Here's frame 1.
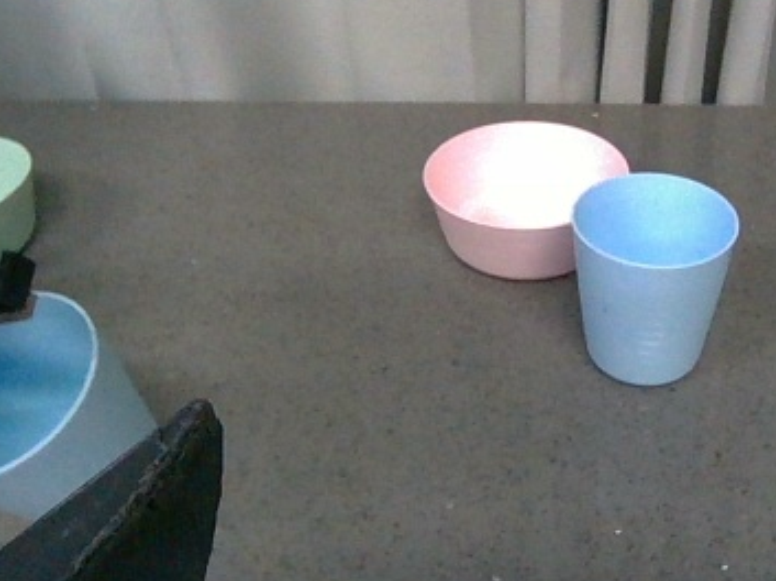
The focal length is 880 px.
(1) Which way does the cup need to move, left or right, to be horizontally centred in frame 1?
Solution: left
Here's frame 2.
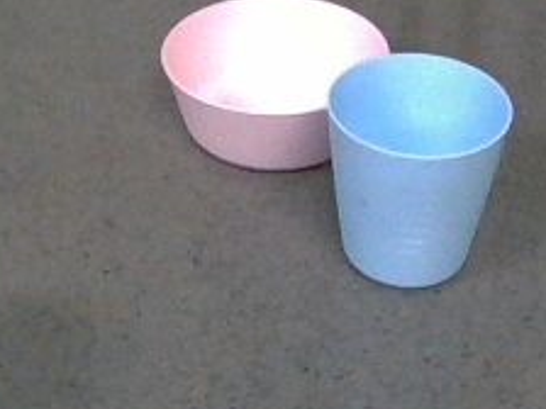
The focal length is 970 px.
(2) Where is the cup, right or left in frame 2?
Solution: right
